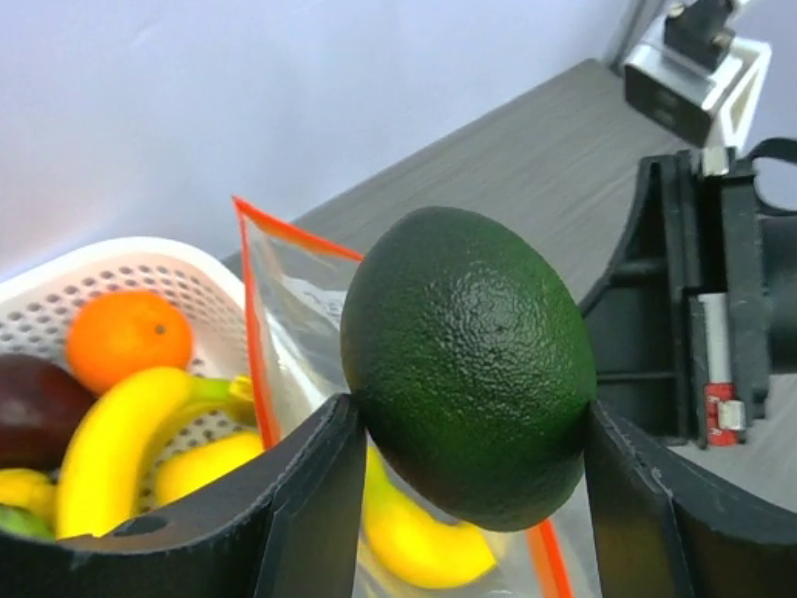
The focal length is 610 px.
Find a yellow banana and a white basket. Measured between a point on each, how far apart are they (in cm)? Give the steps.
Yellow banana: at (139, 413), depth ≈ 34.0 cm
White basket: at (36, 305), depth ≈ 39.2 cm
Gap across the image ≈ 11.8 cm
Depth gap = 39.2 - 34.0 = 5.2 cm
Distance = sqrt(gap across the image^2 + depth gap^2) = sqrt(11.8^2 + 5.2^2) = 12.9 cm
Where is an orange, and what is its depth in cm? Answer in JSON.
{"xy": [125, 334], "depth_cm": 38.8}
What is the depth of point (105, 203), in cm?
38.7
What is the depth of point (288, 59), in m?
0.403
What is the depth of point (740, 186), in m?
0.190
